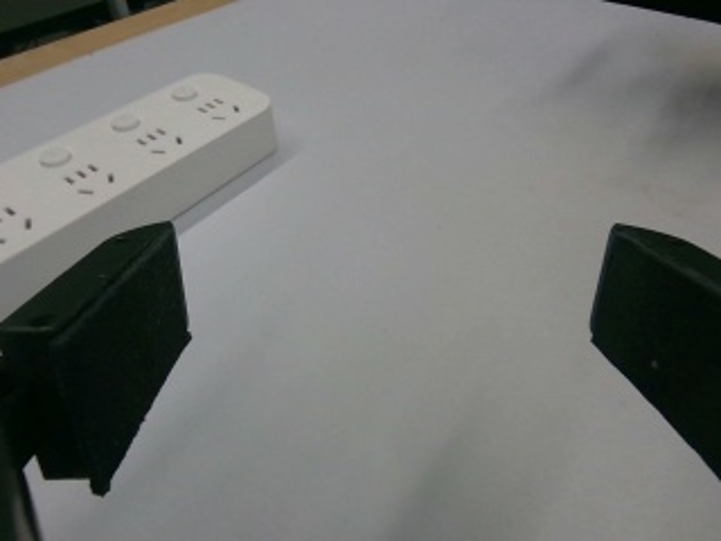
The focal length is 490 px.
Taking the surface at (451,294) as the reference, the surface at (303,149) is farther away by eight centimetres.
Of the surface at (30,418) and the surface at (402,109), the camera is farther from the surface at (402,109).
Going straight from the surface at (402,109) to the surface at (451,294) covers eighteen centimetres.
